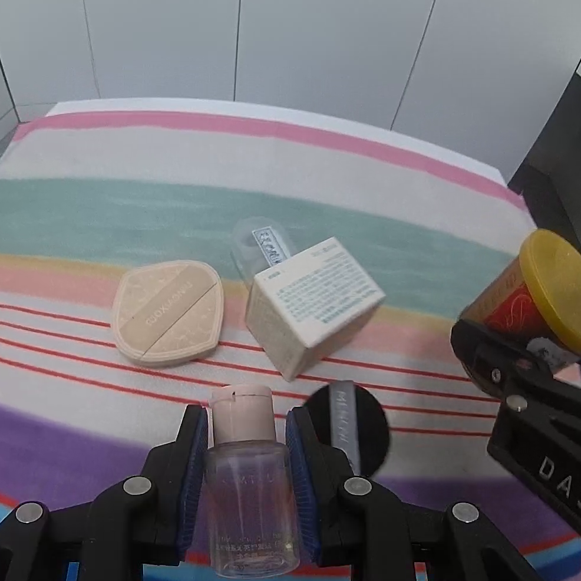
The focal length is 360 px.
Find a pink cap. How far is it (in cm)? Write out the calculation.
Location: (244, 416)
Edge pixels: (212, 416), (273, 411)
Size in the image = √((273 - 212)² + (416 - 411)²) = 61 px
Physical size ≈ 2.0 cm
Distance from the camera = focal length · physical size / size in the image = 360 · 2.0 / 61 = 11.8 cm
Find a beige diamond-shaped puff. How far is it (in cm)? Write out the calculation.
Location: (168, 307)
Edge pixels: (112, 319), (223, 307)
Size in the image = √((223 - 112)² + (319 - 307)²) = 112 px
Physical size ≈ 6.3 cm
Distance from the camera = focal length · physical size / size in the image = 360 · 6.3 / 112 = 20.2 cm
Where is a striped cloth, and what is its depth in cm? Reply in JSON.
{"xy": [8, 397], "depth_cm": 18.1}
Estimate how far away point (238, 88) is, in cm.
89.8
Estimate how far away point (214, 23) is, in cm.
71.7
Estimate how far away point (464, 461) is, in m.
0.181
